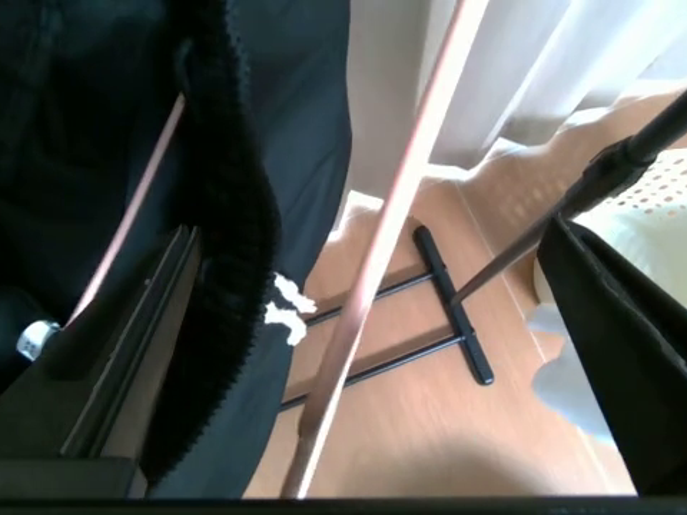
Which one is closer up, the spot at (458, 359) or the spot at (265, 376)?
The spot at (265, 376)
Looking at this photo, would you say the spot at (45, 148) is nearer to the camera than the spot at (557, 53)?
Yes
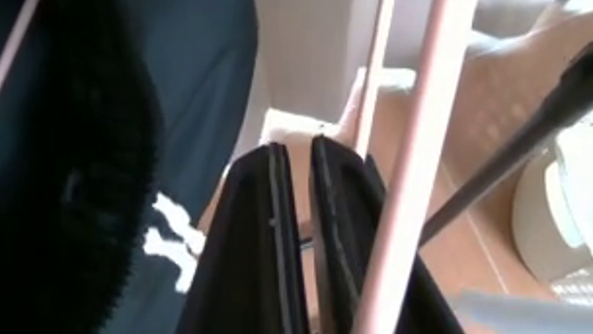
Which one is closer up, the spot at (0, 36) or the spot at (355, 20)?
The spot at (0, 36)
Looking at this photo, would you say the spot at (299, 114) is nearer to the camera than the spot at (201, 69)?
No
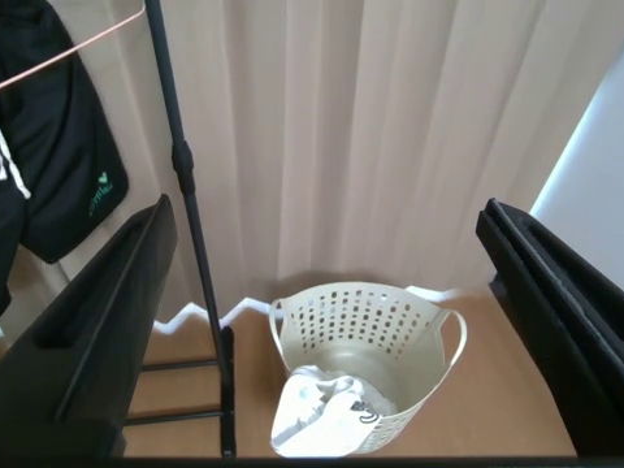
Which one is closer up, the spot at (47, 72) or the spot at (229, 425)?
The spot at (47, 72)
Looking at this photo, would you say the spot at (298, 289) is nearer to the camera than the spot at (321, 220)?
No
